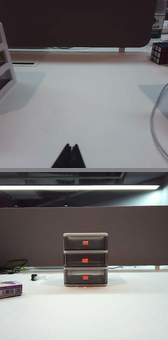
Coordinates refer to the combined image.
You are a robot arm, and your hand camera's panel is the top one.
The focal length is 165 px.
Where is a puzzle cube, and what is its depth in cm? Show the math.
Location: (162, 53)
Endpoints: (162, 42), (163, 64)
Apparent span = √((163 − 162)² + (64 − 42)²) = 22 px
Real span ≈ 7.6 cm
Distance = focal length × real span ÷ apparent span = 165 × 7.6 ÷ 22 = 57.0 cm
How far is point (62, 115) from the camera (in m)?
0.35
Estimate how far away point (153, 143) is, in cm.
28.8
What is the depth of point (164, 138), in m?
0.30
